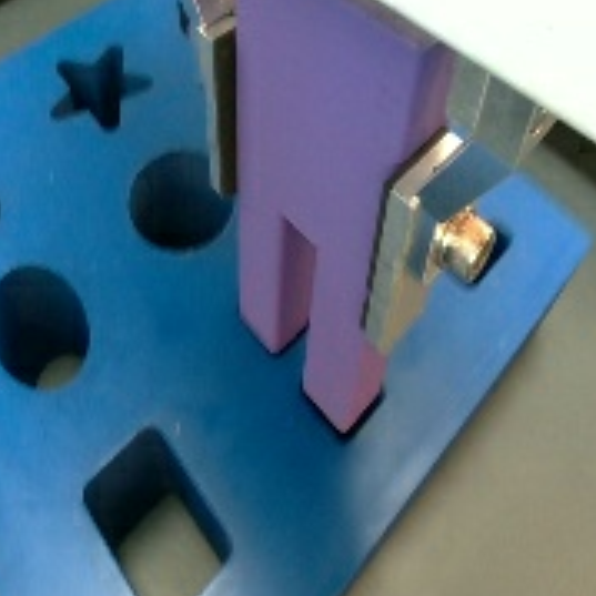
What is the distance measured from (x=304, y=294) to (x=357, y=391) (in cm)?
3.6

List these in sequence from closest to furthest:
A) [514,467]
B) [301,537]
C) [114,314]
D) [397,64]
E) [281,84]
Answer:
[397,64], [281,84], [301,537], [114,314], [514,467]

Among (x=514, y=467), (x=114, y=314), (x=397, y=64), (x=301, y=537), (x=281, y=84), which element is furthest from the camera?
(x=514, y=467)

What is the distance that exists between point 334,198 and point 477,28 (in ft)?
0.226

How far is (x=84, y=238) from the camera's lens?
200 millimetres

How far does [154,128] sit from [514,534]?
0.653 feet

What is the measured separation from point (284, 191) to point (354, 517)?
78mm

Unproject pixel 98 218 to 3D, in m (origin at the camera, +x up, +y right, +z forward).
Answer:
(0.024, -0.079, 0.205)

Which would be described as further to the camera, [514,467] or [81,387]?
[514,467]

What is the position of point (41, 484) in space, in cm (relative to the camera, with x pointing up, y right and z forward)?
(-4.3, -8.0, 15.6)

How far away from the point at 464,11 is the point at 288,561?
0.121 meters

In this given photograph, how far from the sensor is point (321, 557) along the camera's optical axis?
0.154 m

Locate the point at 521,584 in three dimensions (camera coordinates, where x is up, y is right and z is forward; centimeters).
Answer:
(-8.5, 8.8, 20.3)

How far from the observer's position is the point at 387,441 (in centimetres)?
17.2

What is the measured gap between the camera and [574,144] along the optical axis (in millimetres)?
320

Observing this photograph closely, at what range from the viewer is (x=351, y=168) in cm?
13.2

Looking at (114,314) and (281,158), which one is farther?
(114,314)

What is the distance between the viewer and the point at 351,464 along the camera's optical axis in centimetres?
16.8

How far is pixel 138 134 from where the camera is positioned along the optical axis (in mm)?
227

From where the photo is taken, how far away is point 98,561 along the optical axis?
0.148 meters

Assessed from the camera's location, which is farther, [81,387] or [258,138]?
[81,387]

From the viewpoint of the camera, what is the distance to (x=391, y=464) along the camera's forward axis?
16.9 cm

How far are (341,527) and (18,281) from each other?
0.138 m
